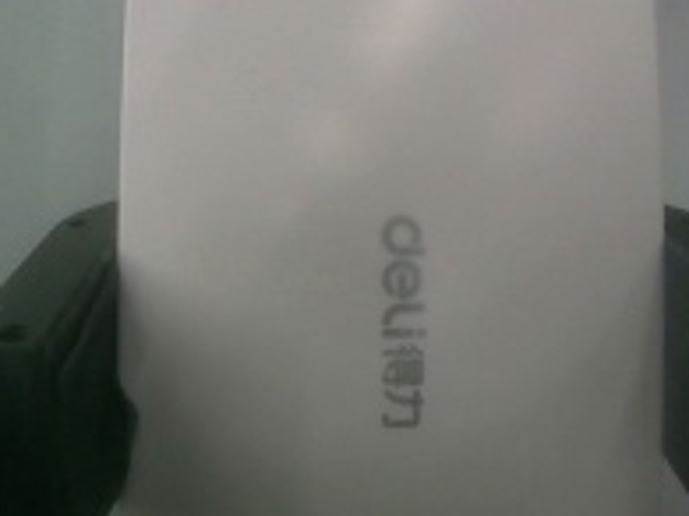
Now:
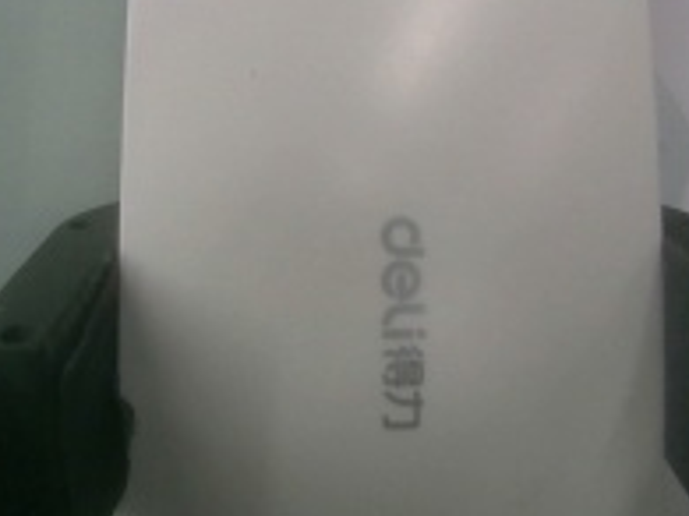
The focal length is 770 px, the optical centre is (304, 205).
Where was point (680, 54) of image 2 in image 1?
out of view
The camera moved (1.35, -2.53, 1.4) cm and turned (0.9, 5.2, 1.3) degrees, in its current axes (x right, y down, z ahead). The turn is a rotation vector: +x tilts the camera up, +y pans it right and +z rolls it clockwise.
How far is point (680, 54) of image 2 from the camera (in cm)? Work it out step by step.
In image 1: out of view, so can't triangulate
Depth by eye ≈ 22.2 cm
